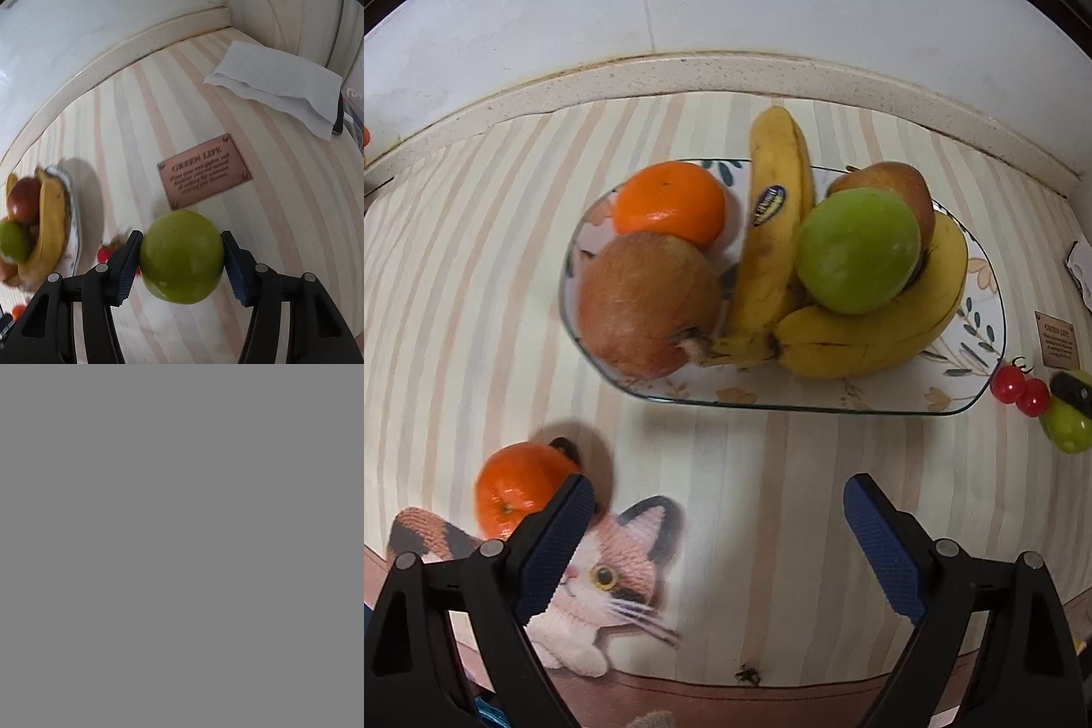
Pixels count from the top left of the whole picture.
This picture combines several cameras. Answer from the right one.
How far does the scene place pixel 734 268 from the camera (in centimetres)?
19.9

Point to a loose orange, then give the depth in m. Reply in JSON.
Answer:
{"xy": [518, 487], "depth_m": 0.128}

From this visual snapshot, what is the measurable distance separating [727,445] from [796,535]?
0.210 ft

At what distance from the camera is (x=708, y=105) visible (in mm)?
254

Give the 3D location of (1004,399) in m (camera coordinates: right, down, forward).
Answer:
(0.190, 0.022, 0.178)

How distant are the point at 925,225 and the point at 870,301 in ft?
0.228

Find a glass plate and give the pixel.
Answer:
(827, 406)

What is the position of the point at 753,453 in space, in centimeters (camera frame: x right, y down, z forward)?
(1.4, 4.8, 18.0)

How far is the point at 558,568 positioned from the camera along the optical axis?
0.242ft

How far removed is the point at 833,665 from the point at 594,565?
162 mm

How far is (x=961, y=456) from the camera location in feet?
0.587

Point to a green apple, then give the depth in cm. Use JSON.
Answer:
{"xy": [858, 250], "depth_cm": 12.5}

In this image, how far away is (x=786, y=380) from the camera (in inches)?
6.80

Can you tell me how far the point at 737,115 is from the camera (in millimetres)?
250

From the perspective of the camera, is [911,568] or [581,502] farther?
[581,502]

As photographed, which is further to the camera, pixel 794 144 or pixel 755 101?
pixel 755 101

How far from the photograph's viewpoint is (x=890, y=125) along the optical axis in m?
0.250

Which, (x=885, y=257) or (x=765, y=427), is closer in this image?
(x=885, y=257)

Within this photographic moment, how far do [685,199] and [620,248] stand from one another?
49mm

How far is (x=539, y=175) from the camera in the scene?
0.771 ft
